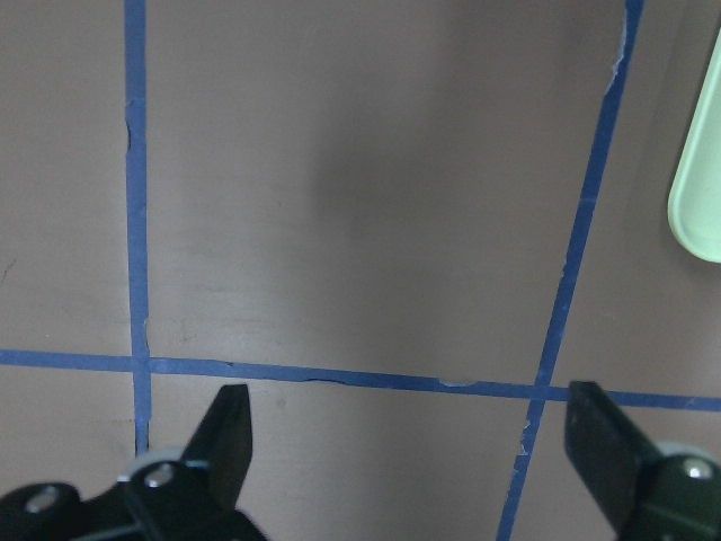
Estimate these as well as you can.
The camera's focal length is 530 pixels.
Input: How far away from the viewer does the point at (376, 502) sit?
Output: Maybe 338 mm.
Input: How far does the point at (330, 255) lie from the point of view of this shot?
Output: Somewhere near 285 mm.
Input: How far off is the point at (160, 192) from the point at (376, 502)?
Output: Estimated: 230 mm.
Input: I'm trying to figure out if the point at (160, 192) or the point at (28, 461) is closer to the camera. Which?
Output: The nearer one is the point at (160, 192).
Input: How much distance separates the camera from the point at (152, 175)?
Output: The point at (152, 175) sits about 267 mm away.
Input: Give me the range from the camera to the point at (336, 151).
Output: The camera is 268 mm from the point at (336, 151).
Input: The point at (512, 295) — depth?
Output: It's roughly 298 mm from the lens.
